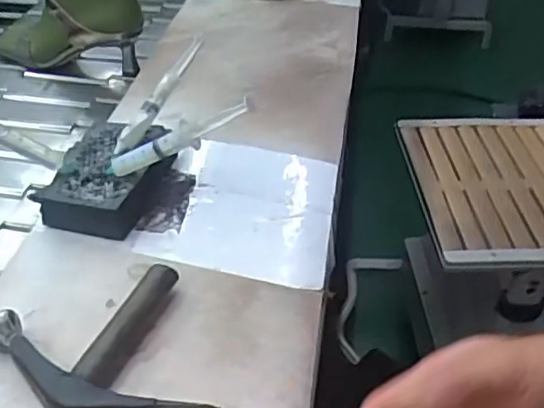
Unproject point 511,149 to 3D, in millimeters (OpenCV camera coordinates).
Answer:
(409, -94, 1131)

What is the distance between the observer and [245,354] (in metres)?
0.439

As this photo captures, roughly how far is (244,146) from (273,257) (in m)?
0.146

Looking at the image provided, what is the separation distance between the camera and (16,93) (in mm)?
834

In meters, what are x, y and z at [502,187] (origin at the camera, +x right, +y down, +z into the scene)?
(0.369, -0.027, 1.061)

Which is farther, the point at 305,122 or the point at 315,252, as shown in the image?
the point at 305,122

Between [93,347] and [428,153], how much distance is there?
821mm

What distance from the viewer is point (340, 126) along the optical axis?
66.9cm

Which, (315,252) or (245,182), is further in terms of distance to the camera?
(245,182)

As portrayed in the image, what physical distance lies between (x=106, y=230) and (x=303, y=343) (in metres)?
0.189

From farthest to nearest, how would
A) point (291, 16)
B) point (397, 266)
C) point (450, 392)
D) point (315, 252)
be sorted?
point (397, 266), point (291, 16), point (315, 252), point (450, 392)

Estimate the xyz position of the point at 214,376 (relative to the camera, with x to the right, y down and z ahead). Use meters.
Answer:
(-0.039, 0.115, 0.423)

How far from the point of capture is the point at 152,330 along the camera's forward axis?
0.450m

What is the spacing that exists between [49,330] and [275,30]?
0.543 metres

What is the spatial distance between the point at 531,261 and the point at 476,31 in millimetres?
1842

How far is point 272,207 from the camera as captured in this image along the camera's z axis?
1.850 ft

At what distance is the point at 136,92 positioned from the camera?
2.426ft

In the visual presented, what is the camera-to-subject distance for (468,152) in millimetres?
1128

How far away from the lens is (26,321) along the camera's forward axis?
45.3 centimetres

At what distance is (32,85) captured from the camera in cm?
84.9

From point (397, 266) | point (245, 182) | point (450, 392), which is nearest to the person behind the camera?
point (450, 392)

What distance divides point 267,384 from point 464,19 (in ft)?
7.917

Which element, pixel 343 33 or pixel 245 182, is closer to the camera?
pixel 245 182
